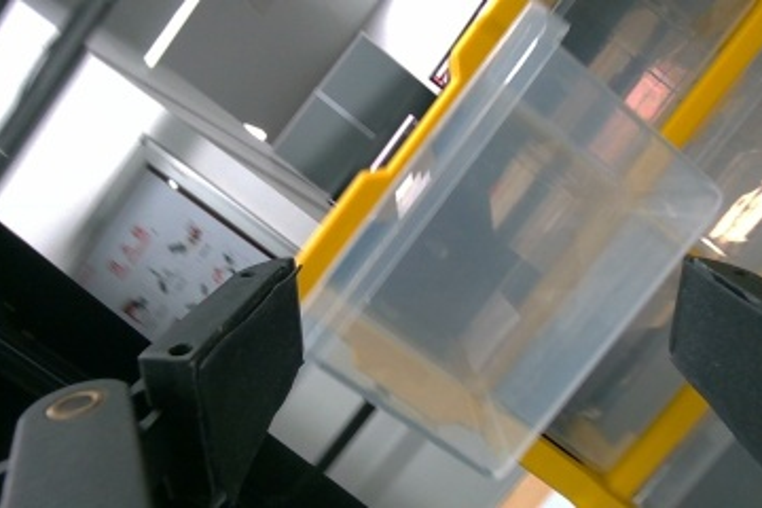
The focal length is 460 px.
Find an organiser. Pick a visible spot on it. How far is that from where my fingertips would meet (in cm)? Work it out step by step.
Where the fingertips would meet: pixel (476, 284), depth ≈ 11.4 cm
Organiser: pixel (542, 212), depth ≈ 13.6 cm
Ahead = object depth - fingertip depth = 13.6 - 11.4 = 2.2 cm
Right of the fingertips ≈ 2.2 cm
Down from the fingertips ≈ -2.0 cm
Straight-line distance = sqrt(ahead^2 + right^2 + down^2) = sqrt(2.2^2 + 2.2^2 + (-2.0)^2) = 3.7 cm
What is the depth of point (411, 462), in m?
1.492
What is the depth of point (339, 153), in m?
1.867
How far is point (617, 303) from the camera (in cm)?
13.6
